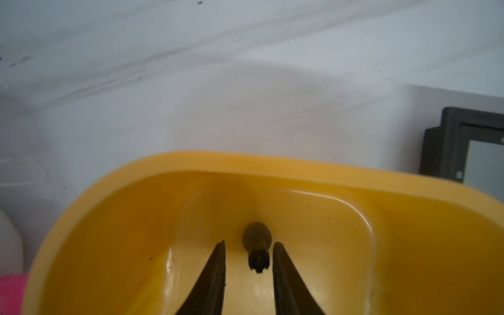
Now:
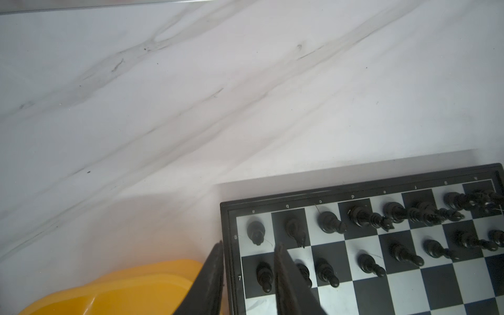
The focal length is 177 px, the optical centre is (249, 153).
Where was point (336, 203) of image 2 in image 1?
out of view
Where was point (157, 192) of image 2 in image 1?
[307, 69]
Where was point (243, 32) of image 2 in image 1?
out of view
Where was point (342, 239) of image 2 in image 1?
out of view
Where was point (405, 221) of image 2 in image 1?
out of view
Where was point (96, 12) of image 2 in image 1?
out of view
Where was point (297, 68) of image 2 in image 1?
out of view
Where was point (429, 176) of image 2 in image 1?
out of view
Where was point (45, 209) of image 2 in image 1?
[125, 45]
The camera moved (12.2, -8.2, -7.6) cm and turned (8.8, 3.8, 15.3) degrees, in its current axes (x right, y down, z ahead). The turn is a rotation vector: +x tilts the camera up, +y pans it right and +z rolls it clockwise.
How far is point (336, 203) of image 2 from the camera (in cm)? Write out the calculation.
Same point in image 1: out of view, so can't triangulate
Estimated depth ≈ 18.6 cm
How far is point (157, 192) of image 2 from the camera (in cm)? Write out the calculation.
Same point in image 1: (307, 69)
Lens distortion: small, but non-square pixels can throw off triangulation
Estimated depth ≈ 20.2 cm
